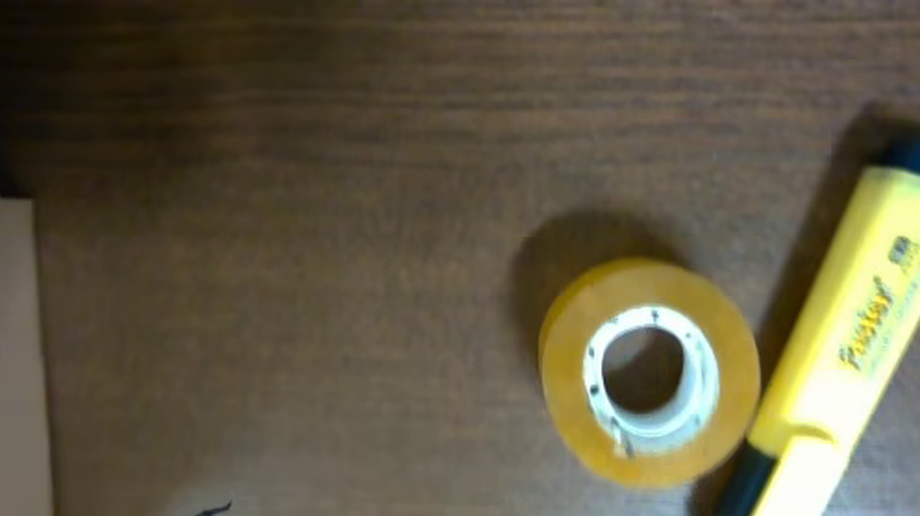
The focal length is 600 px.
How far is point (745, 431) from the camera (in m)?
0.166
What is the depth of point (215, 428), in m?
0.179
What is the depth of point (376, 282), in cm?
16.6
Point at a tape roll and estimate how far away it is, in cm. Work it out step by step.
Location: (650, 450)
Edges: (648, 259), (648, 487)
Size in the image = 487 − 259 = 228 px
Physical size ≈ 5.9 cm
Depth = focal length × physical size / size in the image = 600 × 5.9 / 228 = 15.5 cm
